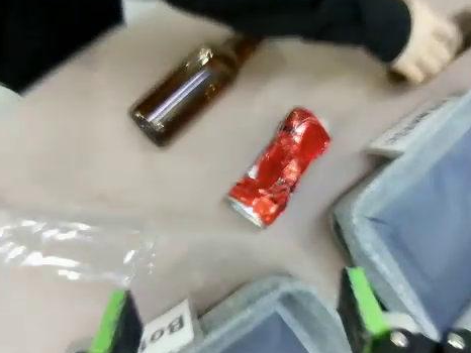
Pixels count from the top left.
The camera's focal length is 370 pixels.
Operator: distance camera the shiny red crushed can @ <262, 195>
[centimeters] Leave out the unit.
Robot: 33
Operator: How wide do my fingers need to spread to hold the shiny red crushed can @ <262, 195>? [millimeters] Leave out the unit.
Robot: 43
